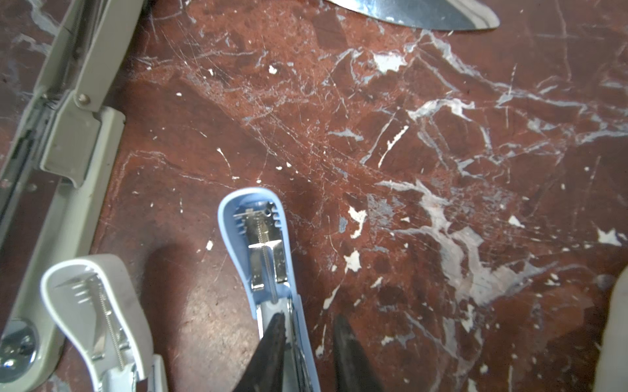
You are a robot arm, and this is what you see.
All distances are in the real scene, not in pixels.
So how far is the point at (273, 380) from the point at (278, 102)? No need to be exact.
roughly 136 mm
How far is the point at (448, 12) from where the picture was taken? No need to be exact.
roughly 150 mm
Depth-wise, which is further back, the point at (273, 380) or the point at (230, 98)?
the point at (230, 98)
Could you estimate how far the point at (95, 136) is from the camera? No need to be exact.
roughly 134 mm
